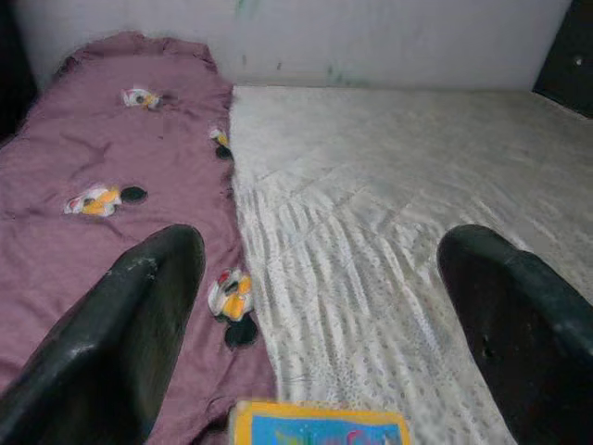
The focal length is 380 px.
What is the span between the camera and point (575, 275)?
2.065 feet

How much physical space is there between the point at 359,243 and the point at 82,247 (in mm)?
440

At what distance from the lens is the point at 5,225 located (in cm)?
60.0

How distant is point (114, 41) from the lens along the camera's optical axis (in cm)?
114.4

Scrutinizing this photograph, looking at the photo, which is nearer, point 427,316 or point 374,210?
point 427,316

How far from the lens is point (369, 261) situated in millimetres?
619

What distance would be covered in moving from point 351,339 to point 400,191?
0.413 metres

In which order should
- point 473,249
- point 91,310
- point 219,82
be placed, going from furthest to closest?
1. point 219,82
2. point 473,249
3. point 91,310

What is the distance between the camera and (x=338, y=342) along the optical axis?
0.490m

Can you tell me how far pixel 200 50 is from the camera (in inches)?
47.26

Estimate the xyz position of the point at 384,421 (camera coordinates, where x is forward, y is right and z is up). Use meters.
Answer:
(0.398, 0.089, -0.210)

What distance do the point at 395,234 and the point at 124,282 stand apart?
2.136 ft

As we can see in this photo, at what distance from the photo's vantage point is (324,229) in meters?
0.681

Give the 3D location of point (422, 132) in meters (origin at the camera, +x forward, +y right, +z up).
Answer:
(1.096, 0.356, 0.264)

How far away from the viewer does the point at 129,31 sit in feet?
3.845

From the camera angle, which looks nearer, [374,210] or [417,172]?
[374,210]

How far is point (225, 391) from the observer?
1.307 feet

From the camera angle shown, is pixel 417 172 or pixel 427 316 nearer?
pixel 427 316

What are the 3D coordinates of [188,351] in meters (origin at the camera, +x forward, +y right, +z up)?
(0.431, -0.127, -0.148)

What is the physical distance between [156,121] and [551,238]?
90.9 centimetres

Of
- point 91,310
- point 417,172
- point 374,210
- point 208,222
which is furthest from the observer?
point 417,172

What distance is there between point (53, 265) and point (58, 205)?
0.554 feet

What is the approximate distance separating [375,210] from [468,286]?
66.3 centimetres
